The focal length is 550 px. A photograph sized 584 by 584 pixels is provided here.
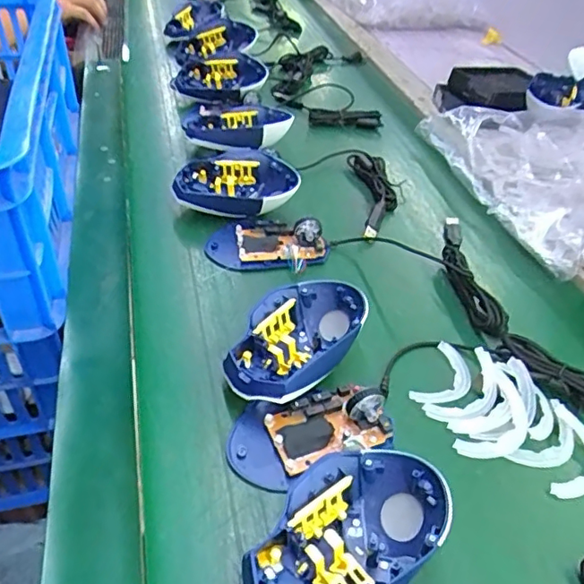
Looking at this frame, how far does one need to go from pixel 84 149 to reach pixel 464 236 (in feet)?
1.387

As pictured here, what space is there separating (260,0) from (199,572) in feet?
3.475

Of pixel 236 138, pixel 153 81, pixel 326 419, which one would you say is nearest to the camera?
pixel 326 419

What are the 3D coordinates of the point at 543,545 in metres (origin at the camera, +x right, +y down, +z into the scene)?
(0.149, 0.150, 0.326)

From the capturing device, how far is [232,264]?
0.489m

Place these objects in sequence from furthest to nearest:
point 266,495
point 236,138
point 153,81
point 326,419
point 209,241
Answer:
1. point 153,81
2. point 236,138
3. point 209,241
4. point 326,419
5. point 266,495

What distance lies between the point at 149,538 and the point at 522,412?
251 mm

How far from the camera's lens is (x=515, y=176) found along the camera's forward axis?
61.0 cm

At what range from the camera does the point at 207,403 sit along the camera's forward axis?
0.384 metres

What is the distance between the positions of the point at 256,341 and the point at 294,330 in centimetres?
4.2

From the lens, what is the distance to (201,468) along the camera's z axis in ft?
1.135

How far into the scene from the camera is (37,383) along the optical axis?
1.557ft

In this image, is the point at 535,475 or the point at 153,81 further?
the point at 153,81

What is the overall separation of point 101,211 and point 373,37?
65.1 centimetres

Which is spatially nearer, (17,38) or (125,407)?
(125,407)

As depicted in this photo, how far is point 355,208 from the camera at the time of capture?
0.572 meters

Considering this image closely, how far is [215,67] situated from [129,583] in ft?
2.047

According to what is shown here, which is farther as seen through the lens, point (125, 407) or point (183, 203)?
point (183, 203)

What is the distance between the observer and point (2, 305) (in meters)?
0.408

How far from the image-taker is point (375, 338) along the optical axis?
1.454 feet

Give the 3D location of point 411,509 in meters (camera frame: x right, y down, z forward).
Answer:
(0.069, 0.126, 0.319)

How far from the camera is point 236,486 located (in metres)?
0.339

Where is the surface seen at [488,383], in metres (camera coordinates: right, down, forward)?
(0.141, 0.066, 0.394)
